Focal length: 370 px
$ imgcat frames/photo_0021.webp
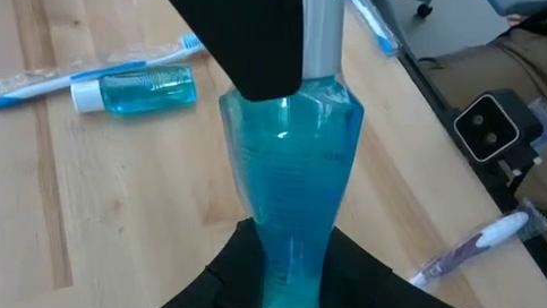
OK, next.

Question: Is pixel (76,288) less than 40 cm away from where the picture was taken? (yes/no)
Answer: Yes

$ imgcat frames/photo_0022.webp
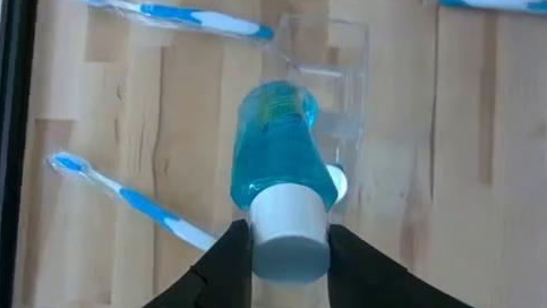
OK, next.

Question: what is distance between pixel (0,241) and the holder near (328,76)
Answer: About 32.1 cm

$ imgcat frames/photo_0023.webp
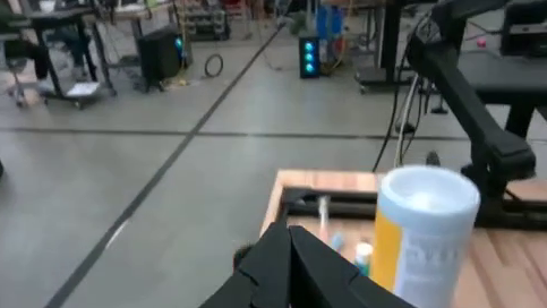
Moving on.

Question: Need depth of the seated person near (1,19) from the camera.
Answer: About 362.1 cm

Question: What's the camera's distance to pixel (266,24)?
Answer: About 610.2 cm

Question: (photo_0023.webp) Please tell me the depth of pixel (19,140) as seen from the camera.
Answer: About 323.5 cm

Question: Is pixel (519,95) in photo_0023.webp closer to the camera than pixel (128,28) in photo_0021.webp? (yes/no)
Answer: No

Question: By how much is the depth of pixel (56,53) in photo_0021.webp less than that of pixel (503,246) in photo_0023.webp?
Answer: 33.2 cm

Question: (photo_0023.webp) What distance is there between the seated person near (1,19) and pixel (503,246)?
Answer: About 460.1 cm

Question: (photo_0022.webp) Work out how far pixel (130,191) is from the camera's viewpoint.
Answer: About 31.0 cm

